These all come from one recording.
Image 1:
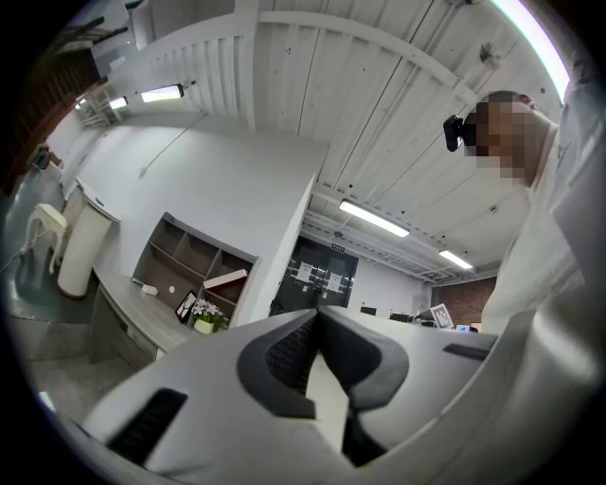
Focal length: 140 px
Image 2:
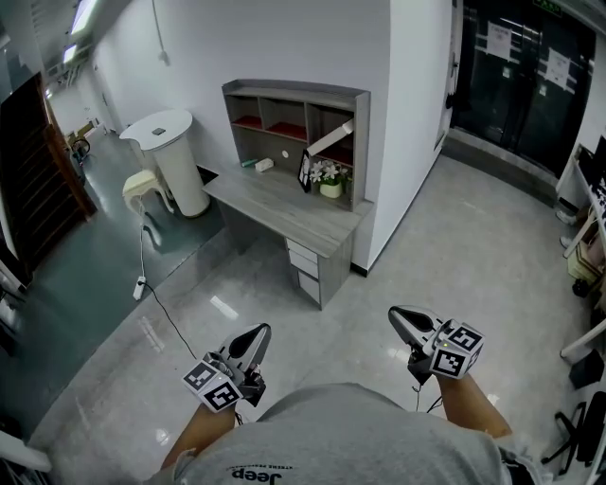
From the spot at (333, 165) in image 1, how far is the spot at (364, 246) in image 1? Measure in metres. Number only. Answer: 2.22
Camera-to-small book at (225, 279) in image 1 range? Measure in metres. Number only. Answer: 0.72
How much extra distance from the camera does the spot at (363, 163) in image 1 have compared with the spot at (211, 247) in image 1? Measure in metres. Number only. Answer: 0.70
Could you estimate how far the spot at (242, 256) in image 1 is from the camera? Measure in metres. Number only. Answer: 0.86
